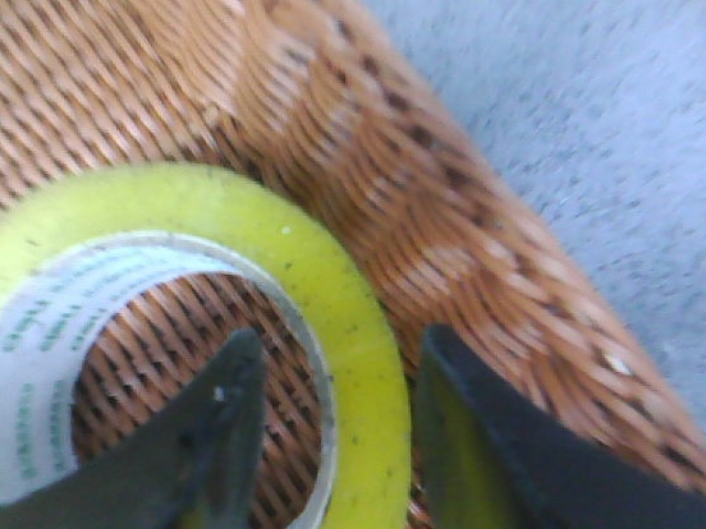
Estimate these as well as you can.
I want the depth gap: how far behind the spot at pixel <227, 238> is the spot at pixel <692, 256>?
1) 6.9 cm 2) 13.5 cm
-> 1)
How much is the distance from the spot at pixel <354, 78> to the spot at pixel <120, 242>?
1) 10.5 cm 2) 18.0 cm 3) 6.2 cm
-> 3)
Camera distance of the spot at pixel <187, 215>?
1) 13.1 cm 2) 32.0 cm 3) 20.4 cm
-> 1)
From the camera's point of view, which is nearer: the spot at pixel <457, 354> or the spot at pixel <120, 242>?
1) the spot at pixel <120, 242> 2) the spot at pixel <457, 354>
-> 2)
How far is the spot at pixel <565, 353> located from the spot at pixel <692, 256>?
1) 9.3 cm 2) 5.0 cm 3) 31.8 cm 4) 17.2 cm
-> 1)
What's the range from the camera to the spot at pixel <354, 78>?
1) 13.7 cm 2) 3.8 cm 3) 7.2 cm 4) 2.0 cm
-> 1)
